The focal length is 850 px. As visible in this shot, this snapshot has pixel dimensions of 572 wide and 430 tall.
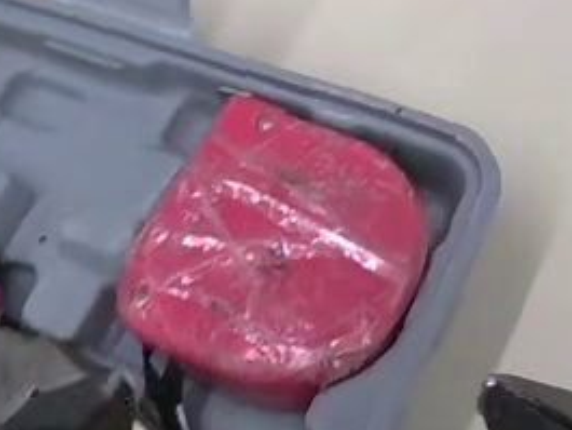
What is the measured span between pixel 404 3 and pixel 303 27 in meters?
0.03

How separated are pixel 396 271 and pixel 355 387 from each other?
2.4 centimetres

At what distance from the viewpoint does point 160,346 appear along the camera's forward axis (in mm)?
171

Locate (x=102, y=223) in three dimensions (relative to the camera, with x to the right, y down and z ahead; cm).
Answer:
(-4.2, 0.2, 19.2)

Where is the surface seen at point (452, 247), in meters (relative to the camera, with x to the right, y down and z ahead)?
(0.032, 0.007, 0.168)

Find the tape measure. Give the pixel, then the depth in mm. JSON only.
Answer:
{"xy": [277, 247], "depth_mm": 173}

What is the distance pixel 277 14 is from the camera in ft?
0.74

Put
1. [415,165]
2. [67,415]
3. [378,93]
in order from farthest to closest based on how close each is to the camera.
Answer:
[378,93]
[415,165]
[67,415]

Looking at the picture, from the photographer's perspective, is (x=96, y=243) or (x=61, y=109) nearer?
(x=96, y=243)

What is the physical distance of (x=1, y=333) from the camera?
18.0 centimetres

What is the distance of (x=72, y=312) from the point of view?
0.18m

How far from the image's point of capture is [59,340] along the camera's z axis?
18.0 cm

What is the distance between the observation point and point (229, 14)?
22.7cm

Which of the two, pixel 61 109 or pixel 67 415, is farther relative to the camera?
pixel 61 109

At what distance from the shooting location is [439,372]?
168mm

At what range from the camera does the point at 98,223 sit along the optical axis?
0.631ft

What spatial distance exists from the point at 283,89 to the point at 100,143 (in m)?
0.05
